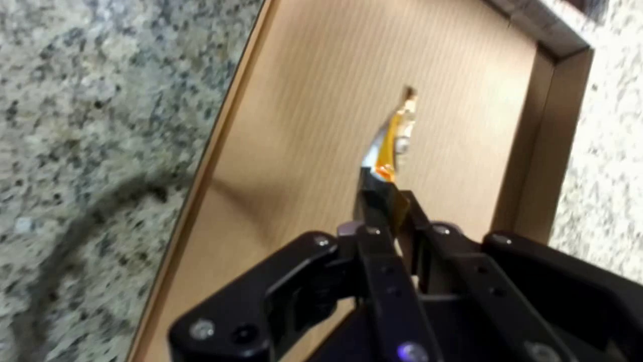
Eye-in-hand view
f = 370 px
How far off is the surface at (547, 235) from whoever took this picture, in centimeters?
36.5 cm
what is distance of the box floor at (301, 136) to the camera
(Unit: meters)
0.295 m
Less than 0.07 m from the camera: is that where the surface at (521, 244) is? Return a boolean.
false
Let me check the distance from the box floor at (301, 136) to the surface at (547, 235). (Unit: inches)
10.4 in
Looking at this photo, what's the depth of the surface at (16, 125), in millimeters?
220 mm
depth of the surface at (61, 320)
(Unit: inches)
9.2 in
